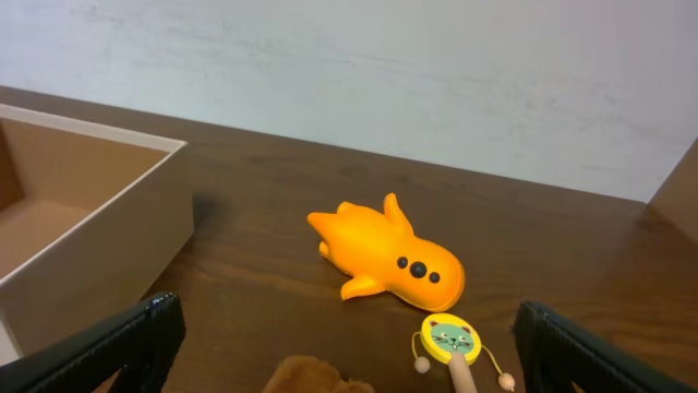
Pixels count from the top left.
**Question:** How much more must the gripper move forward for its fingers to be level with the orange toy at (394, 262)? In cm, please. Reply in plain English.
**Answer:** Looking down the gripper's axis, the fingertips are behind the orange toy at (394, 262) by 18.0 cm.

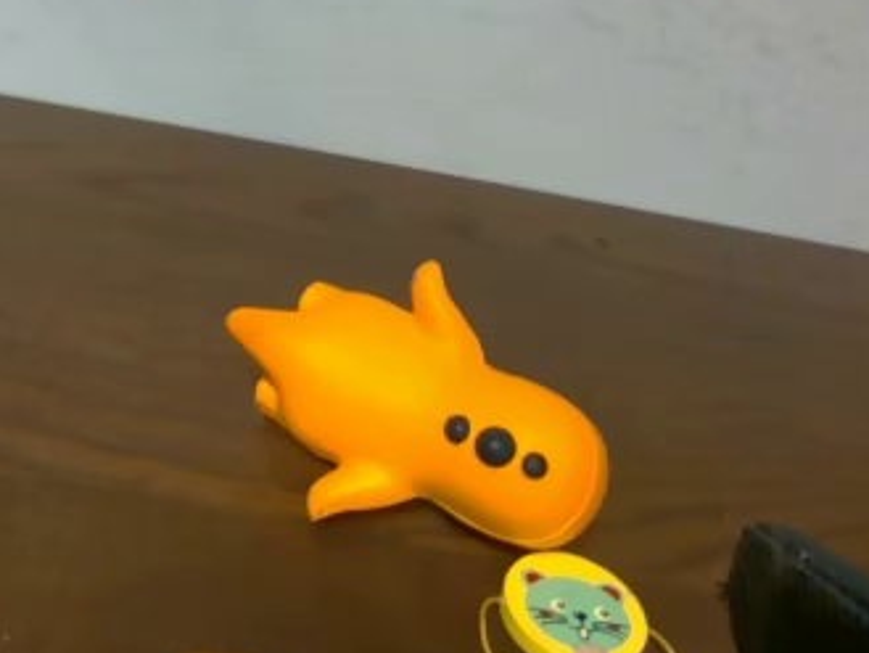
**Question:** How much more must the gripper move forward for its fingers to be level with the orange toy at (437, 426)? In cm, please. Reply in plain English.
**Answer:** Looking down the gripper's axis, the fingertips are behind the orange toy at (437, 426) by 18.1 cm.

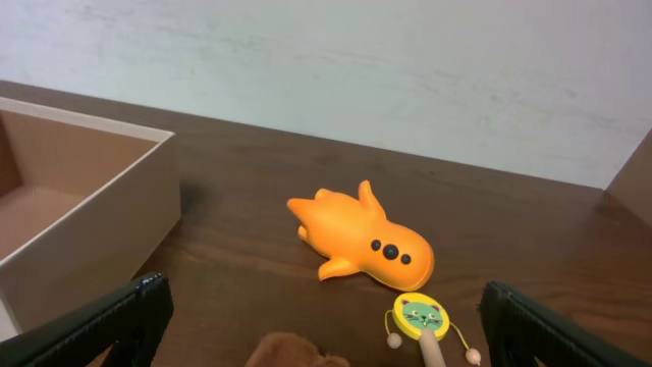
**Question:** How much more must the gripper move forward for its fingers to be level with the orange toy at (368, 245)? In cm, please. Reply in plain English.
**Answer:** Looking down the gripper's axis, the fingertips are behind the orange toy at (368, 245) by 18.0 cm.

